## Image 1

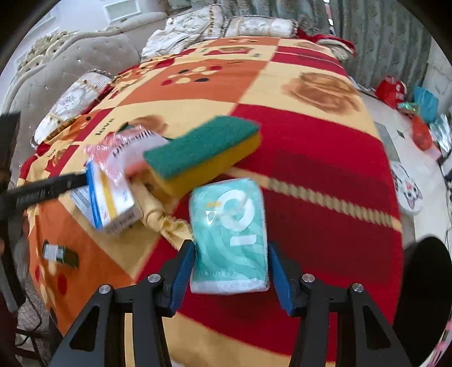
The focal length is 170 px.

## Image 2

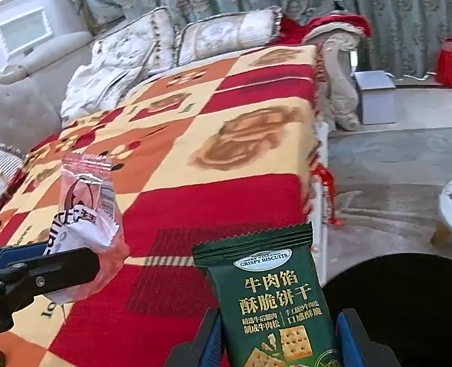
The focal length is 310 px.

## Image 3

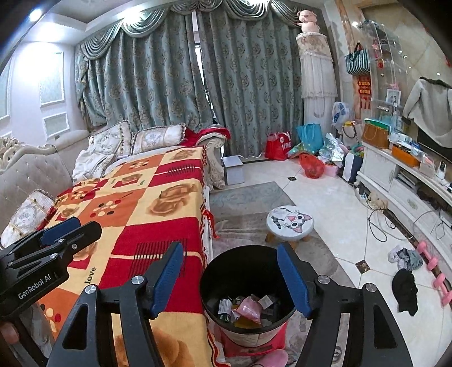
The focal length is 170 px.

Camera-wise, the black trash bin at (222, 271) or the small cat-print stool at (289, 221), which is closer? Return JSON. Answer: {"estimate": "black trash bin"}
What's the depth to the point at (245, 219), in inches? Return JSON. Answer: {"estimate_in": 47.5}
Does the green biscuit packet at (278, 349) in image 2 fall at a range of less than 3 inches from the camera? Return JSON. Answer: {"estimate": false}
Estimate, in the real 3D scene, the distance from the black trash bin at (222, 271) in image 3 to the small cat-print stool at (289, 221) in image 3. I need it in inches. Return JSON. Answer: {"estimate_in": 24.3}
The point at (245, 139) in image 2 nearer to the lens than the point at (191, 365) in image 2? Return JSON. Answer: {"estimate": false}
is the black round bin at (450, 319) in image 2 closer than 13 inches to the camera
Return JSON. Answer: {"estimate": true}
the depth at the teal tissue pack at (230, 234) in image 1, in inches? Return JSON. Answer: {"estimate_in": 4.3}
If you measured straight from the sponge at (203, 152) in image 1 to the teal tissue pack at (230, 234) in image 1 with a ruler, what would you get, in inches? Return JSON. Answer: {"estimate_in": 2.8}
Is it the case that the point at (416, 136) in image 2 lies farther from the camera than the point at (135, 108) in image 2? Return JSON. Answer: {"estimate": true}
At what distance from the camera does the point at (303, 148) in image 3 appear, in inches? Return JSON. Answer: {"estimate_in": 73.7}
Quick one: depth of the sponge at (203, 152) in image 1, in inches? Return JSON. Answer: {"estimate_in": 5.5}
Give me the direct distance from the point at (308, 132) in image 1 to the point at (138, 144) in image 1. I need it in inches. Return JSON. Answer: {"estimate_in": 7.7}
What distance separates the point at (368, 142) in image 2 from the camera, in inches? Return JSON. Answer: {"estimate_in": 49.9}
